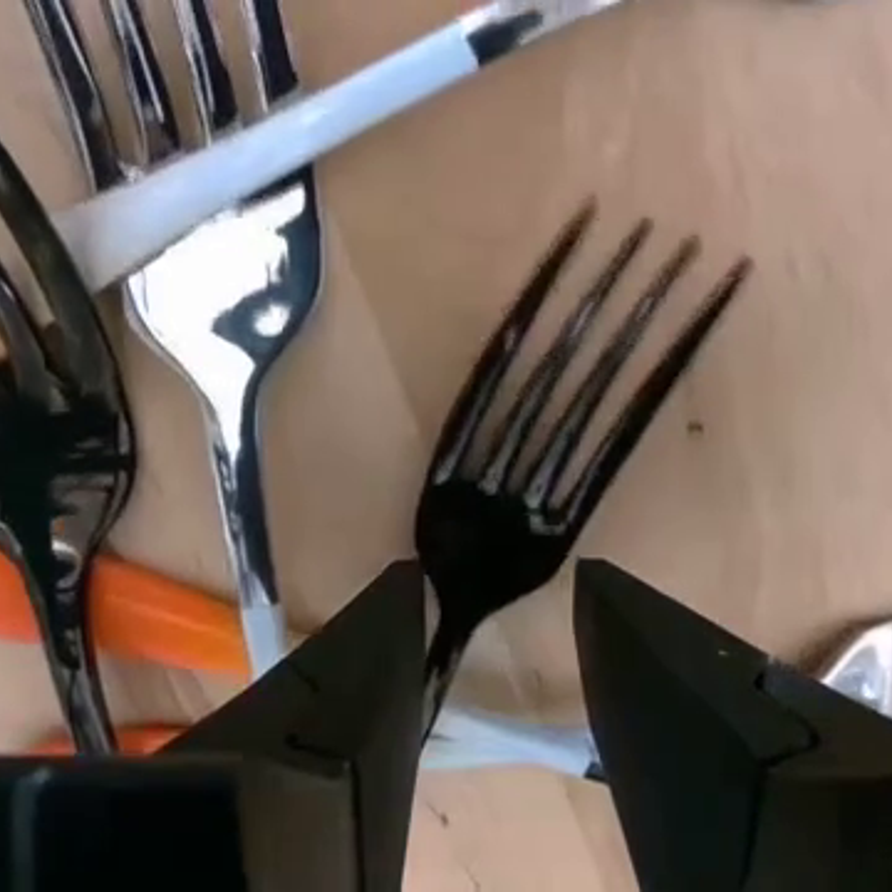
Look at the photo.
On a centred gripper, which side is a bumper pad against the silver fork seen at [224, 273] least needed, left or right?
Answer: right
When handing tools across in bottom-to-top image order, which of the silver fork seen at [224, 273] or the dark fork seen at [499, 531] passes over last?
Answer: the silver fork
To slide the silver fork seen at [224, 273] to the horizontal centre of the photo, which way should it move, right or left?
Answer: right
If the items were listed from top to bottom as they appear in the image, would the silver fork seen at [224, 273] come before the dark fork seen at [499, 531]?
Answer: yes
